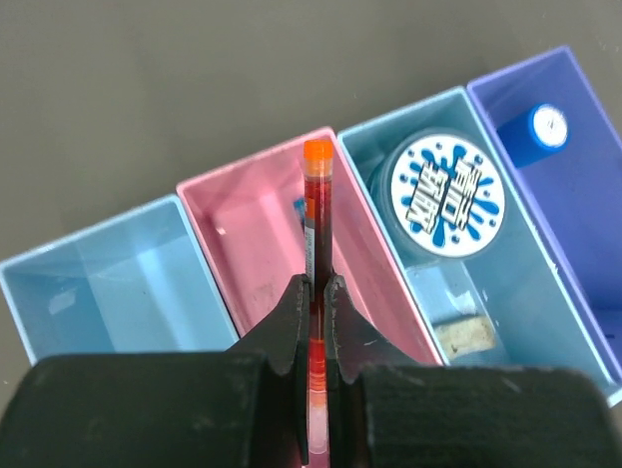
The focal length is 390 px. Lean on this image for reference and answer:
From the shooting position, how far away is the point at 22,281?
159mm

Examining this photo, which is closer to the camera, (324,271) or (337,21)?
(324,271)

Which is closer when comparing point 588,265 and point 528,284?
point 528,284

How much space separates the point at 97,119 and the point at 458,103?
207mm

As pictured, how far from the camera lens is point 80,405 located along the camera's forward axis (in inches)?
1.24

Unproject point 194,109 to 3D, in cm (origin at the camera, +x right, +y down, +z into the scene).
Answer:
(-7.3, -7.8, 24.5)

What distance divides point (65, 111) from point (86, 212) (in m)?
0.063

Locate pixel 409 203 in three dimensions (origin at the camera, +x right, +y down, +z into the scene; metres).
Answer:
(0.045, -0.014, 0.177)

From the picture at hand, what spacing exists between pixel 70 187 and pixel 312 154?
0.174 meters

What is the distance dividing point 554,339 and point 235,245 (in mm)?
183

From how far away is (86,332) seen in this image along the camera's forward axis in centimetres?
19.1

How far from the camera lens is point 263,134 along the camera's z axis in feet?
0.818

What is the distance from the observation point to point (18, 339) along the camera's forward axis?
20.8 cm

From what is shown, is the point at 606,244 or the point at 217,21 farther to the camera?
the point at 217,21

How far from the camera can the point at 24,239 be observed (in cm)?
21.7

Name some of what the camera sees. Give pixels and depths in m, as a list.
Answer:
- light-blue bin (120,294): 0.218 m
- grey-capped blue bottle (543,123): 0.203 m
- round blue tin (445,193): 0.181 m
- beige eraser (459,335): 0.233 m
- red-black pen (317,199): 0.126 m

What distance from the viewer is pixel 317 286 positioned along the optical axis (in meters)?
0.129

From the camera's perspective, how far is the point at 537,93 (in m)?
0.233
